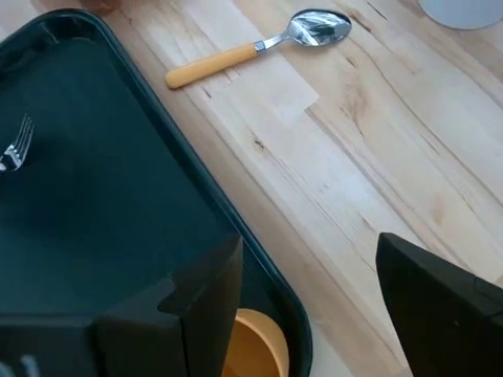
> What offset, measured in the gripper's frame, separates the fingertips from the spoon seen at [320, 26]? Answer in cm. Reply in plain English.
3.2 cm to the right, 8.9 cm up and 27.3 cm forward in the gripper frame.
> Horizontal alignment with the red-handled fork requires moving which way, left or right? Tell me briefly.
For the red-handled fork, it's left.
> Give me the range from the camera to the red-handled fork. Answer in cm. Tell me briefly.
The camera is 34.1 cm from the red-handled fork.
